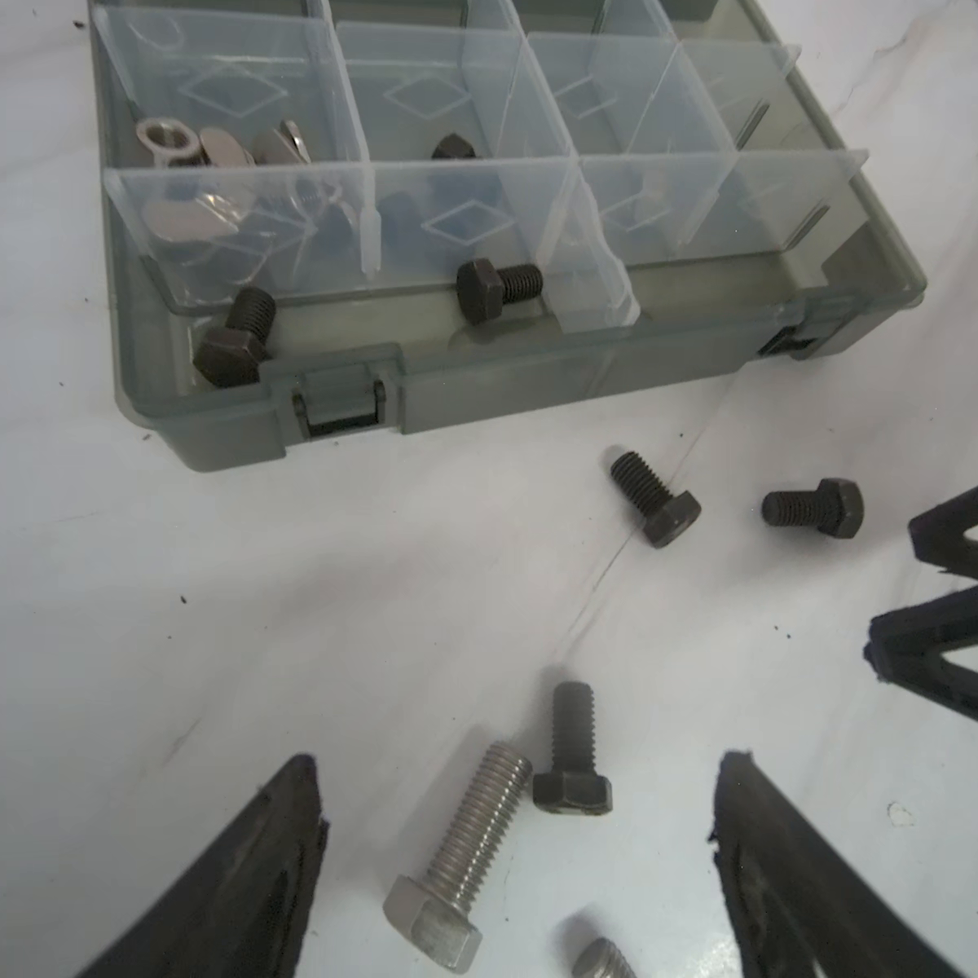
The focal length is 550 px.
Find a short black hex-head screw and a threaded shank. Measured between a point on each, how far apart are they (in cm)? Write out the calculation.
Short black hex-head screw: pixel (667, 511), depth ≈ 19.6 cm
Threaded shank: pixel (492, 796), depth ≈ 15.6 cm
Gap across the image ≈ 9.5 cm
Depth gap = 19.6 - 15.6 = 4.0 cm
Total distance = sqrt(gap across the image^2 + depth gap^2) = sqrt(9.5^2 + 4.0^2) = 10.3 cm
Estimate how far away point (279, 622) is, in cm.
17.3
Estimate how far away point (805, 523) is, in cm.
22.2
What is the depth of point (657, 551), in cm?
21.3
